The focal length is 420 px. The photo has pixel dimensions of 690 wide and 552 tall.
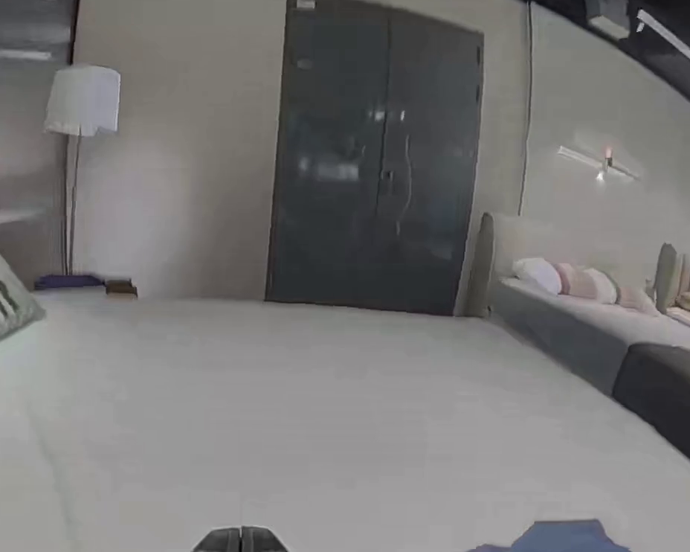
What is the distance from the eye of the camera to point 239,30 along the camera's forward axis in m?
2.484

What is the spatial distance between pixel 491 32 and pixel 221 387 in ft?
11.030

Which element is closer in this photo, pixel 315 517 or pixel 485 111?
pixel 315 517

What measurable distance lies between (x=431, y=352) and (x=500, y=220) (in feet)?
7.284

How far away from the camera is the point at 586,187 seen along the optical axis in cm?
331.4

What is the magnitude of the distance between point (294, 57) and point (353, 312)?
6.746 ft

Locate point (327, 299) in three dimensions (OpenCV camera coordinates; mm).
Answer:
(-120, 162, 2975)

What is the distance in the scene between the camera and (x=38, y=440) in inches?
16.25

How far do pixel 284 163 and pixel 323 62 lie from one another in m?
0.749

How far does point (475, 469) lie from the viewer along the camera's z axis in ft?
1.807

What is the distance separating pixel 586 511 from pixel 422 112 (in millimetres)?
2822

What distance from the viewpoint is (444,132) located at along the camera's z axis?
295.9 cm

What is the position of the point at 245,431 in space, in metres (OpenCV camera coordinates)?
(-0.133, 0.214, 0.545)

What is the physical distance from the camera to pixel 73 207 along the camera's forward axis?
7.778ft

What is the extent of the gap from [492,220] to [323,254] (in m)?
1.237

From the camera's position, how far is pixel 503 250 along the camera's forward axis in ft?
9.750

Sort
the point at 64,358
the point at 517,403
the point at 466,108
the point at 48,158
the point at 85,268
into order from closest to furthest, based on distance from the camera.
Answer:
the point at 64,358 < the point at 517,403 < the point at 48,158 < the point at 85,268 < the point at 466,108

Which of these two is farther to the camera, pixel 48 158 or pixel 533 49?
pixel 533 49

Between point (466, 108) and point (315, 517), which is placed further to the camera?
point (466, 108)

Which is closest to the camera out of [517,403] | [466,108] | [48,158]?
[517,403]

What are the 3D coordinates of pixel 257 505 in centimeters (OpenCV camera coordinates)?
(-8.7, 24.6, 40.3)

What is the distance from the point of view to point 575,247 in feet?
10.362

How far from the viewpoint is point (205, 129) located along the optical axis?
2540 millimetres
